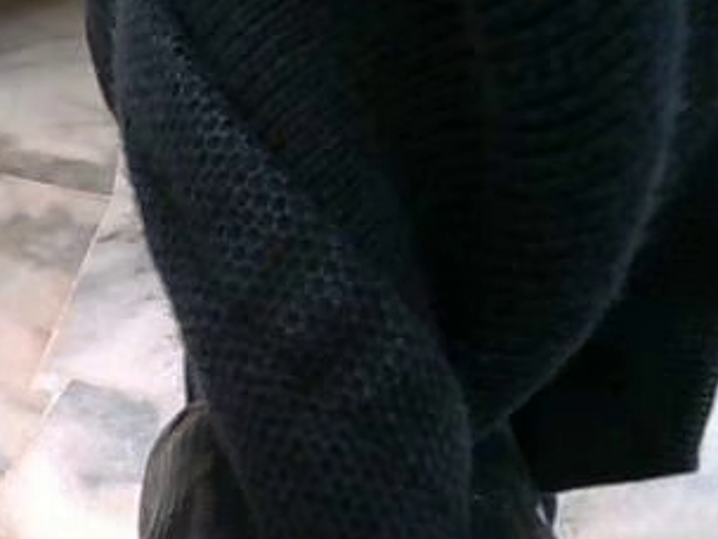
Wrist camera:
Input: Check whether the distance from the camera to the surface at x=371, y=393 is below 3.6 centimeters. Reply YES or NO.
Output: NO
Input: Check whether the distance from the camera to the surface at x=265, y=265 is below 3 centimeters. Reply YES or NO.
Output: NO
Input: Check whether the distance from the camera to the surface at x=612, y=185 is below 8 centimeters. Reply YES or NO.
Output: YES
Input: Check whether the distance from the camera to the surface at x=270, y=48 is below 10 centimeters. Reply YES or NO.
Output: YES
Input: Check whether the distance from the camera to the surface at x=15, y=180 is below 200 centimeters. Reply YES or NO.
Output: YES
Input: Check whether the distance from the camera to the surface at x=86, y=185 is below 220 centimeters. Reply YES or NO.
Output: YES
